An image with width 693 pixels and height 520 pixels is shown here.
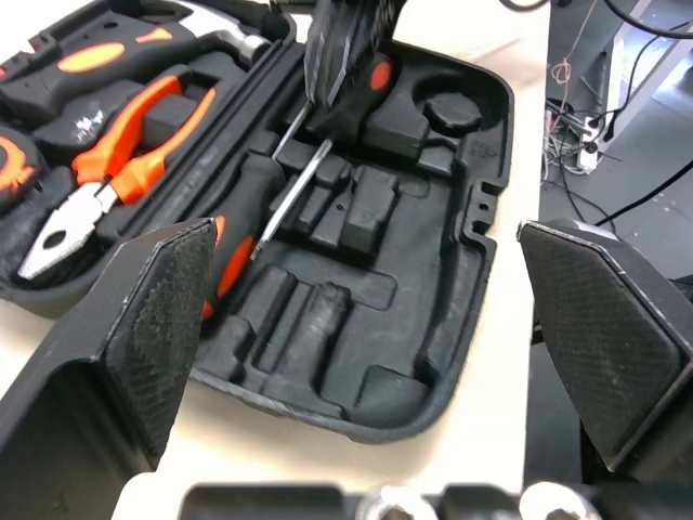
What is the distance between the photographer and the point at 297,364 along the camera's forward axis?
17.2 cm

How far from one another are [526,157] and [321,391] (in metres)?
0.210

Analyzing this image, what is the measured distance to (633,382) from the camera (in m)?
0.064

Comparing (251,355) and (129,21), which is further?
(129,21)

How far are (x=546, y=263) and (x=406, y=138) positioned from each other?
0.564 feet

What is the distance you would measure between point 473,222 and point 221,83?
0.169m

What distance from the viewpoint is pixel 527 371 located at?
197mm

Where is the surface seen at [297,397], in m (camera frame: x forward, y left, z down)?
(0.161, 0.019, 0.052)

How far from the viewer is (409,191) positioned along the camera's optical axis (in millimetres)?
243

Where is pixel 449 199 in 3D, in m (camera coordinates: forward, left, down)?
(0.238, -0.057, -0.033)

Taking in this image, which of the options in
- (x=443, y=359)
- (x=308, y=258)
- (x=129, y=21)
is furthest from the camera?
(x=129, y=21)

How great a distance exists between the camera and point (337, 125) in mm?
239

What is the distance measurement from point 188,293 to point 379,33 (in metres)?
0.206

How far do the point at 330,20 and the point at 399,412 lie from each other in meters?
0.180

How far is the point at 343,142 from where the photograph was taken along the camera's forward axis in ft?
0.810

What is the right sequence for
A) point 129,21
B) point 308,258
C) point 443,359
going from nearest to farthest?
1. point 443,359
2. point 308,258
3. point 129,21

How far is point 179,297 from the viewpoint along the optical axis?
78 millimetres

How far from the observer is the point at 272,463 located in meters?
0.164

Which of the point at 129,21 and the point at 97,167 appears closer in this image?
the point at 97,167

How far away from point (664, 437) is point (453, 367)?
110mm

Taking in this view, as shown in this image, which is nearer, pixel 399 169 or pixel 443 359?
pixel 443 359

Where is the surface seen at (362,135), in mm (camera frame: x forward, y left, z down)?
(249, -9, -71)

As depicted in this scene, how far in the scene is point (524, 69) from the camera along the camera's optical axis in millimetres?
357
